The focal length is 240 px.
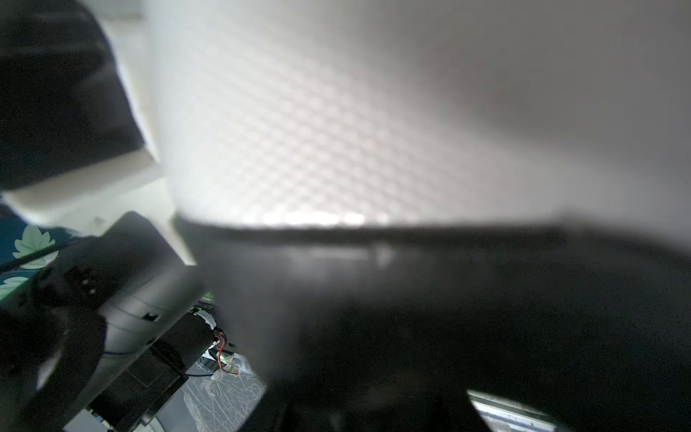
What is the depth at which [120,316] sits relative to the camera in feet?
0.345

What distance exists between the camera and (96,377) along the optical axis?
0.359 ft

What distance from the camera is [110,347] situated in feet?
0.351

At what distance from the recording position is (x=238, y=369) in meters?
0.404

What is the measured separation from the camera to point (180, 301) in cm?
12.1

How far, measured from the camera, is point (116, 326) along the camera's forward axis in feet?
0.346

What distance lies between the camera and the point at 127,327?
10.9 cm

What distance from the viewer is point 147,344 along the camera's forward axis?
12.2cm

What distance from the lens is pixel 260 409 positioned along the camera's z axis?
7.2cm
